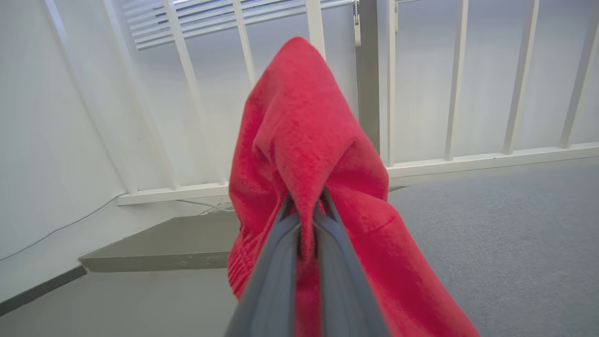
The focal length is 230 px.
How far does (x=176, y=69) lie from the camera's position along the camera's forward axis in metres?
0.896

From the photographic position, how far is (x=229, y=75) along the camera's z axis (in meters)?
0.917

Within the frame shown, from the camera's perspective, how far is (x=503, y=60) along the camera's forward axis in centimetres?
72.7

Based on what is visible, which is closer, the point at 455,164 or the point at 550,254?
the point at 550,254

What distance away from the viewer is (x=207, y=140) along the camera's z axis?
2.526ft

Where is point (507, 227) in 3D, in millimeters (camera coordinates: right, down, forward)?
(293, 84, 317)

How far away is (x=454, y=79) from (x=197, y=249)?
99.0 centimetres

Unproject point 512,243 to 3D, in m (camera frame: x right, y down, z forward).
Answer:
(0.279, 0.099, 0.293)

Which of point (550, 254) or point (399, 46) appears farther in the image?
point (399, 46)

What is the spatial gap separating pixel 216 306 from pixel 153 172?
0.602 metres

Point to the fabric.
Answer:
(300, 130)

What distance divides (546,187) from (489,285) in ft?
0.821

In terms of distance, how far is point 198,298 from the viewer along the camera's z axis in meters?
0.708

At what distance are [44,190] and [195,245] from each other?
1.760 feet

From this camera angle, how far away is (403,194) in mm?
470

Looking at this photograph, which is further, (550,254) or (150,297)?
(150,297)

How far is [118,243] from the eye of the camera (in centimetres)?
91.2

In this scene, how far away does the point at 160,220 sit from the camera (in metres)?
1.018
